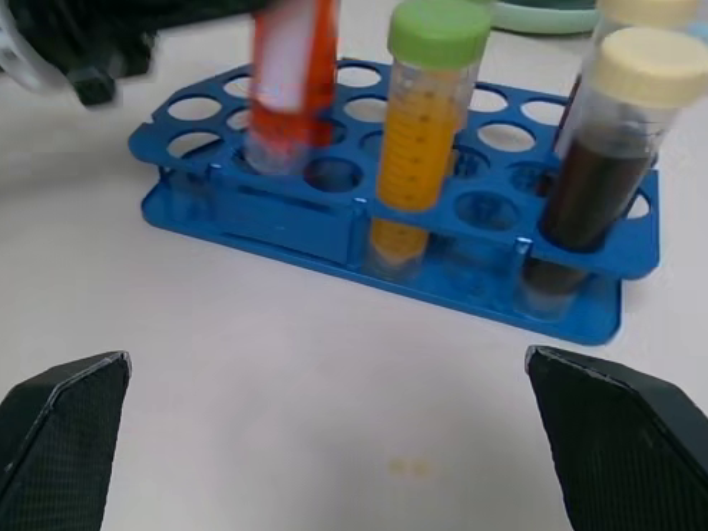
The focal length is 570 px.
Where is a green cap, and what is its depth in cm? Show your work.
Pixel: (437, 33)
Endpoints: (390, 33), (488, 33)
Apparent size = 488 − 390 = 98 px
Real size ≈ 3.5 cm
Depth = focal length × real size / apparent size = 570 × 3.5 / 98 = 20.4 cm
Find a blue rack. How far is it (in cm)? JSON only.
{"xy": [307, 220], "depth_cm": 27.1}
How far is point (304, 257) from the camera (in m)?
0.29
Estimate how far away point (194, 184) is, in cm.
31.4
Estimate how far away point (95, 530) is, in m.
0.08
